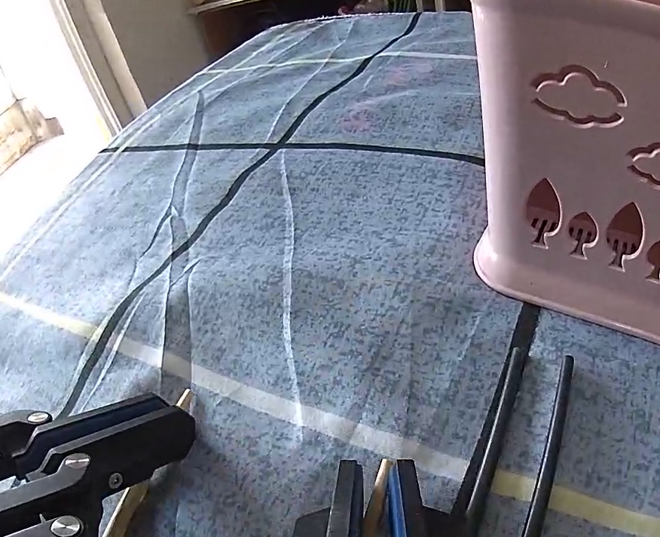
Give me the depth of the point at 436,161. Give it in cm.
=> 22.7 cm
Would the point at 238,136 be farther from the viewpoint than the point at 255,43?
=> no
Camera-to-point at 334,452 range? Give it in cm.
=> 12.9 cm
What depth would a depth sensor at the camera report for the point at 467,272? Give it in cm.
=> 17.1 cm
Check: the point at 18,303 nearer than 10 cm to camera?
=> no
How far would I have to move to get from the point at 436,161 to the point at 425,532 in a straight line? Give it in cm.
=> 18.5 cm
How far back from the lens is the point at 425,532? Give it in cm.
=> 8.0 cm
